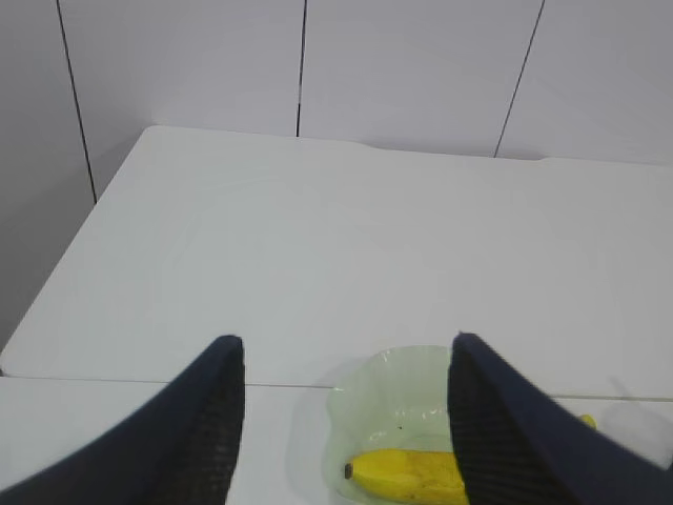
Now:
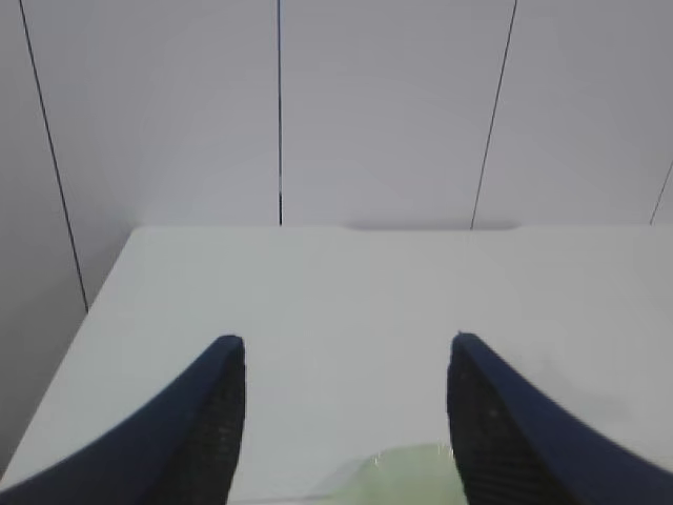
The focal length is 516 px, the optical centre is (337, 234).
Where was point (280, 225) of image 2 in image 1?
[296, 136]
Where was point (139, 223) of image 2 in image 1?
[151, 120]
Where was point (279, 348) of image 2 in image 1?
[289, 251]
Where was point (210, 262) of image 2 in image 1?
[223, 165]
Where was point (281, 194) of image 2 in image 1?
[300, 103]
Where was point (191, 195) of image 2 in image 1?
[207, 94]
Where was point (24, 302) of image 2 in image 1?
[33, 193]
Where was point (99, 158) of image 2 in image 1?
[112, 45]
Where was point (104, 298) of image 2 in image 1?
[114, 188]
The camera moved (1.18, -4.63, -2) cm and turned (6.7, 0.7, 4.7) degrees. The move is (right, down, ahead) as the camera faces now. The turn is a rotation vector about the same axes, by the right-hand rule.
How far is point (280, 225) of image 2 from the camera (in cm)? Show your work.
In image 1: (296, 136)
Lens distortion: small
Without the rotation = (296, 136) rotated by (-6.7, -0.7, -4.7) degrees = (285, 201)
Parallax in y = 201 - 225 = -24 px
Pixels from centre = 201 - 234 = -33 px
Depth = (focal length × move down - pixels from centre × move ahead) / parallax = (516 × (-4.63) - (-33) × (-2)) / (-24) = (-2389.08 - 66) / (-24) = -2455.08 / (-24) = 102.3 cm
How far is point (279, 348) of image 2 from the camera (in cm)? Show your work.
In image 1: (289, 251)
Lens distortion: small
Without the rotation = (289, 251) rotated by (-6.7, -0.7, -4.7) degrees = (286, 316)
Parallax in y = 316 - 348 = -32 px
Pixels from centre = 316 - 234 = 82 px
Depth = (focal length × move down - pixels from centre × move ahead) / parallax = (516 × (-4.63) - 82 × (-2)) / (-32) = (-2389.08 - (-164)) / (-32) = -2225.08 / (-32) = 69.5 cm
